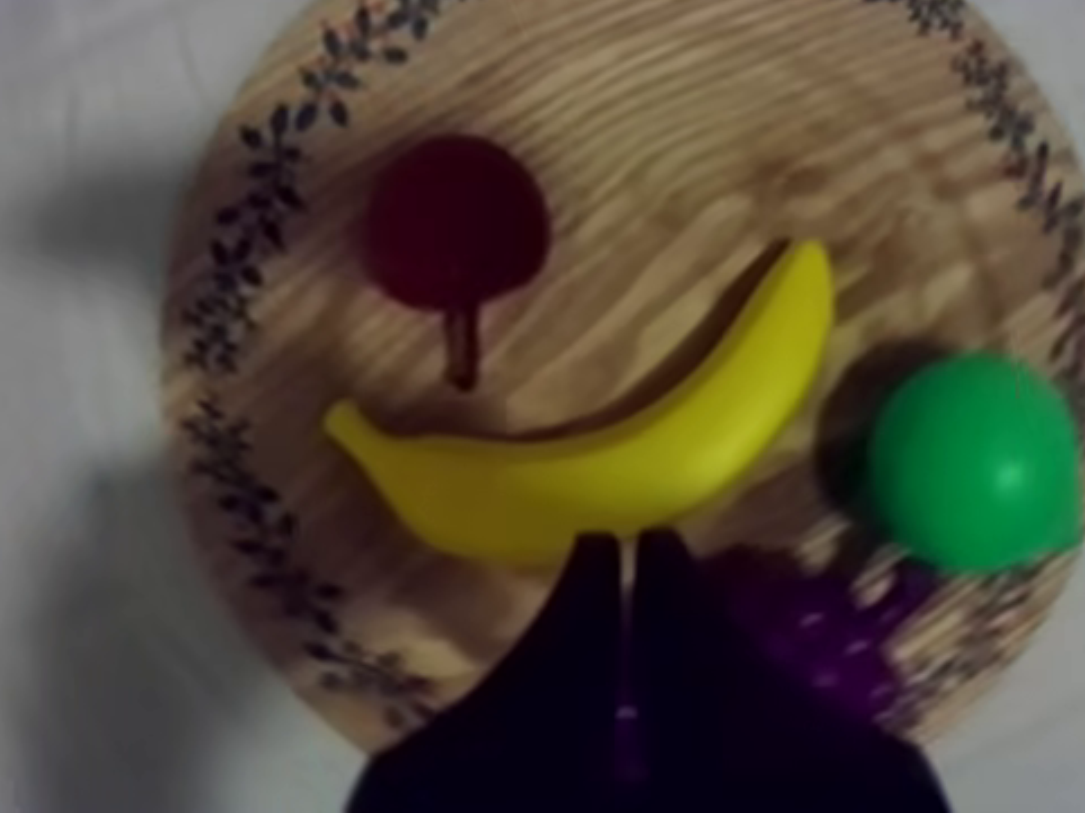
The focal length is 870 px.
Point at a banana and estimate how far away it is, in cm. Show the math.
Pixel: (602, 451)
Endpoints: (389, 504), (824, 351)
Apparent size = √((824 - 389)² + (504 - 351)²) = 461 px
True size ≈ 13.6 cm
Depth = focal length × true size / apparent size = 870 × 13.6 / 461 = 25.7 cm
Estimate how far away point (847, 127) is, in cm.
27.8
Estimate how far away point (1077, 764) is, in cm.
32.1
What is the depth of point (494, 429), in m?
0.272
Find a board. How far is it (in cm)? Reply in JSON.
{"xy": [647, 172], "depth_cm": 27.0}
